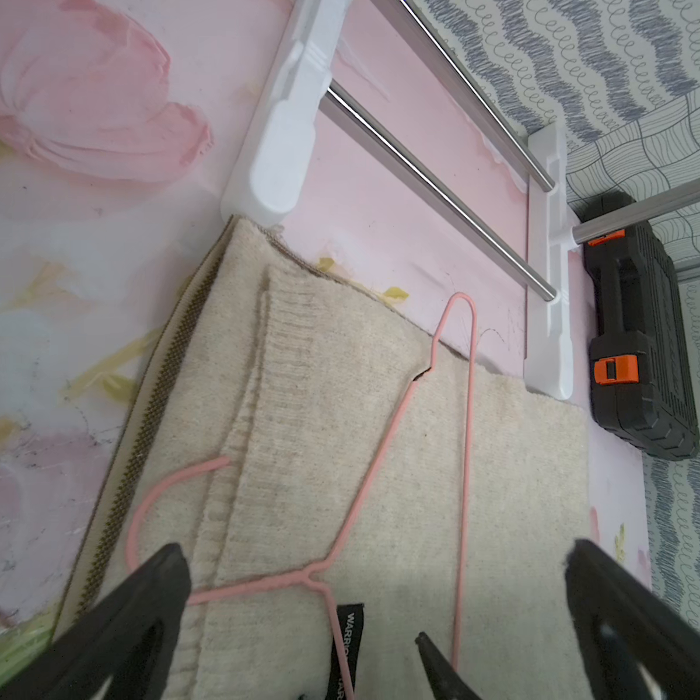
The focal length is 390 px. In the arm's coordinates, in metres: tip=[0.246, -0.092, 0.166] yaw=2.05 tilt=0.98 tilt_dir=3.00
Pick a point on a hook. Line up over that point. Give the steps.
Hook: pixel (144, 507)
Going straight down, the gripper lands at: (201, 510)
Error right in the picture ≈ -0.024 m
Error up in the picture ≈ 0.004 m
Picture right, in the arm's axes = (cos(yaw), sin(yaw)) = (cos(2.05), sin(2.05)) = (-0.461, 0.887)
Picture up, in the arm's axes = (-sin(yaw), cos(yaw)) = (-0.887, -0.461)
Move = error right · picture right + error up · picture up = -0.024 · (-0.461, 0.887) + 0.004 · (-0.887, -0.461) = (0.008, -0.023) m
New position = tip + move = (0.246, -0.092) + (0.008, -0.023) = (0.254, -0.115) m
Distance to move = √(0.008² + (-0.023)²) = 0.024 m
Lined up already (within 0.02 m)? 0.024 ≥ 0.02, so no
